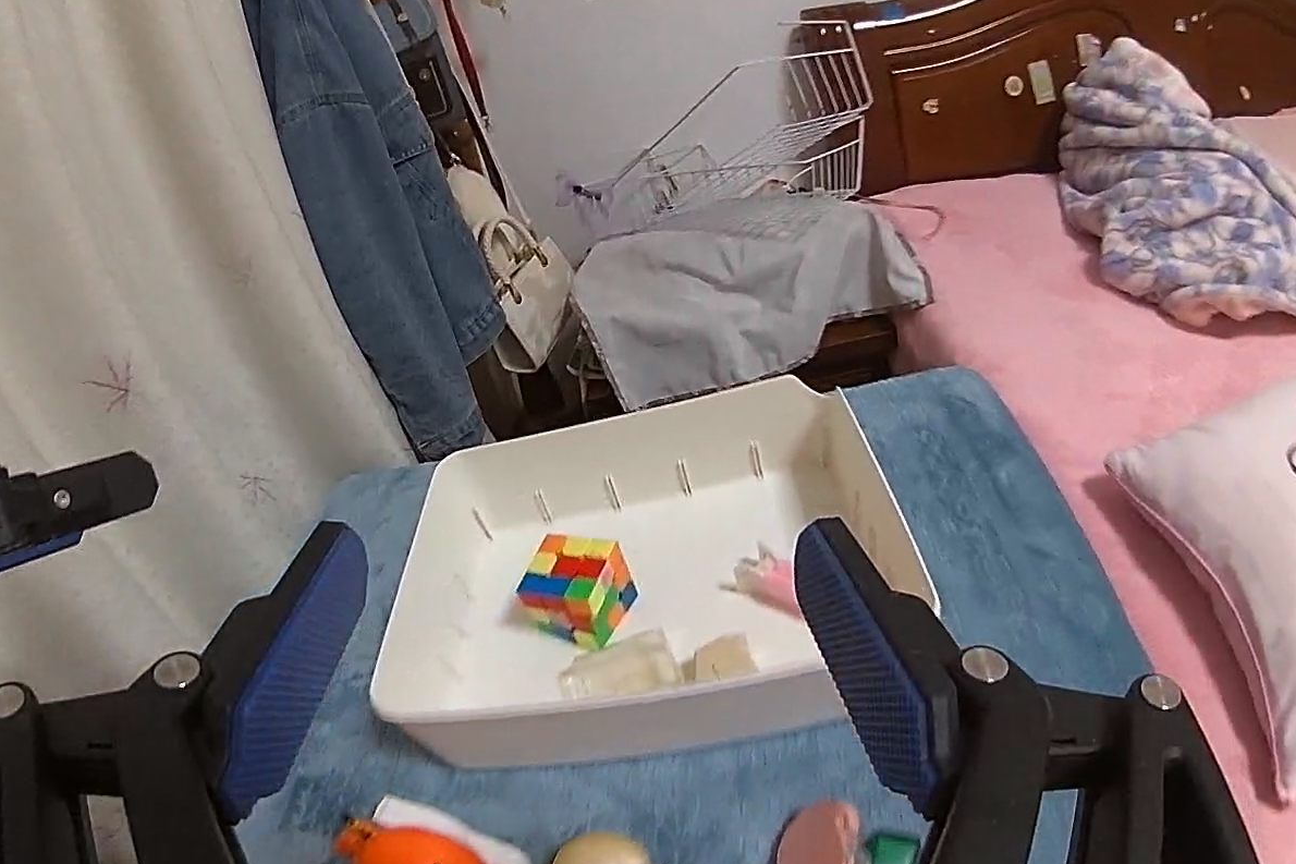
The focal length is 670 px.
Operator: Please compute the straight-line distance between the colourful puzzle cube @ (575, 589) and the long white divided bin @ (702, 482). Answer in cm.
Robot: approximately 15.8 centimeters
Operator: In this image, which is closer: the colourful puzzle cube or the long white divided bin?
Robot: the colourful puzzle cube
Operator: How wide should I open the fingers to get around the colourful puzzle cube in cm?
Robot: approximately 7.3 centimeters
